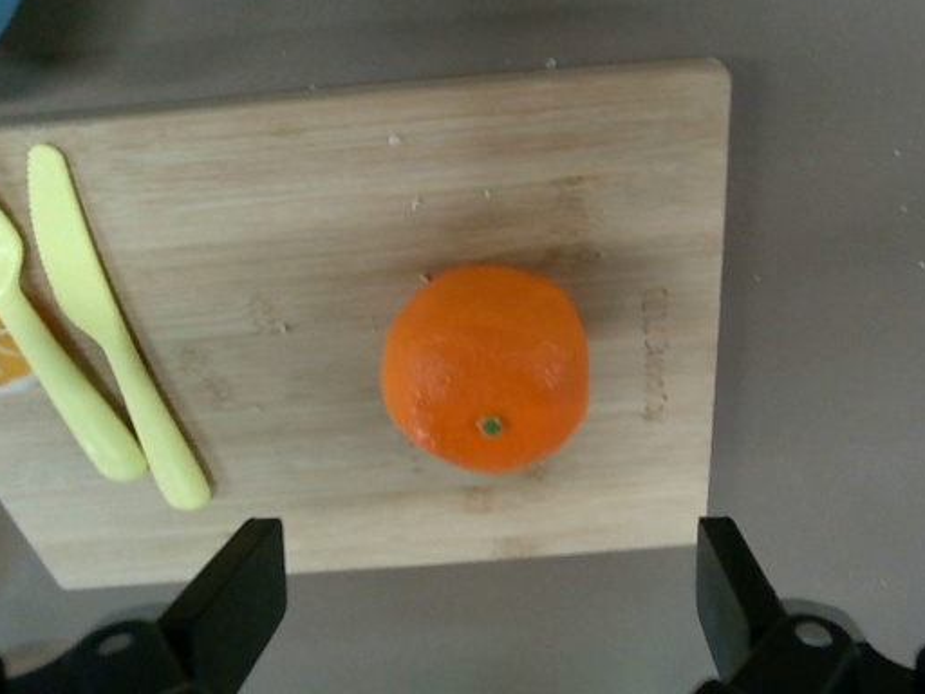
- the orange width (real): 71 mm.
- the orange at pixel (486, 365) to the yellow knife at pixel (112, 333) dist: 158 mm.
